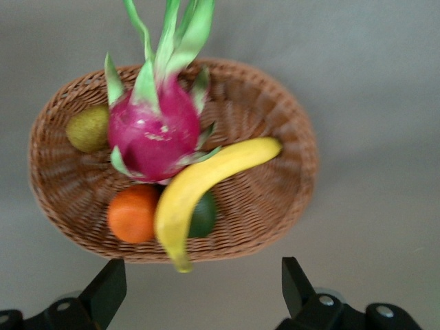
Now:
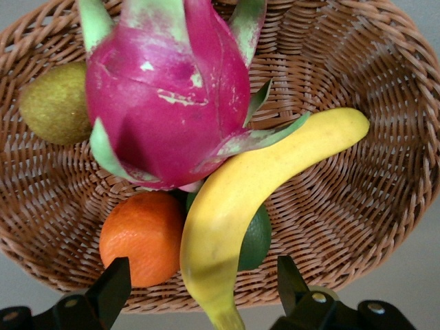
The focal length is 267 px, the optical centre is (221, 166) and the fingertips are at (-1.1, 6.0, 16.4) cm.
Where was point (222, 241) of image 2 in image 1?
[178, 212]
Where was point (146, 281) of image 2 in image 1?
[135, 238]
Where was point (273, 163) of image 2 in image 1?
[212, 170]
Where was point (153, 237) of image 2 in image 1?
[141, 211]
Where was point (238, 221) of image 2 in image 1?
[188, 201]
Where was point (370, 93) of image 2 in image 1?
[281, 131]
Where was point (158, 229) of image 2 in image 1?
[145, 207]
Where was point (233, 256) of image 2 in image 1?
[183, 220]
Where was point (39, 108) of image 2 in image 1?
[78, 132]
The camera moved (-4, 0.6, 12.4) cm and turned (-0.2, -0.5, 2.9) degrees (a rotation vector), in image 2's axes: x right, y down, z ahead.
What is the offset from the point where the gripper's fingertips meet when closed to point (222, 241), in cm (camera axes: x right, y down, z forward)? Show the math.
Match in image 1: (178, 212)
Lens distortion: small
Corrected for the turn = (178, 212) rotated by (0.2, 0.5, -2.9) degrees = (183, 213)
Disparity in x = 183 - 222 = -39 px
Pixels from centre = 183 - 221 = -38 px
Depth = (focal length * move right - pixels from centre * move ahead) / disparity = (267 * (-4) - (-38) * 12.4) / (-39) = (-1068 - (-471.2)) / (-39) = -596.8 / (-39) = 15.3 cm
Right of the camera = (x - centre x) * depth / focal length = (222 - 221) * 15.3 / 267 = 0.1 cm
Down from the camera = (y - centre y) * depth / focal length = (241 - 166) * 15.3 / 267 = 4.3 cm
Offset = (right, down, depth) - fingertips = (0.1, 4.3, 15.3) - (-1.1, 6.0, 16.4) = (1.2, -1.7, -1.1) cm
Between the fingers? maybe
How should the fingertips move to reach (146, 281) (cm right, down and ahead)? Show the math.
Match in image 1: (135, 238)
Lens distortion: small
Corrected for the turn = (135, 238) rotated by (0.2, 0.5, -2.9) degrees = (141, 241)
Disparity in y = 241 - 281 = -40 px
Pixels from centre = 241 - 166 = 75 px
Depth = (focal length * move down - pixels from centre * move ahead) / disparity = (267 * 0.6 - 75 * 12.4) / (-40) = (160.2 - 930) / (-40) = -769.8 / (-40) = 19.2 cm
Right of the camera ~ -5.5 cm
Down from the camera ~ 8.4 cm
Offset = (right, down, depth) - fingertips = (-5.5, 8.4, 19.2) - (-1.1, 6.0, 16.4) = (-4.4, 2.4, 2.8) cm
Between the fingers? no
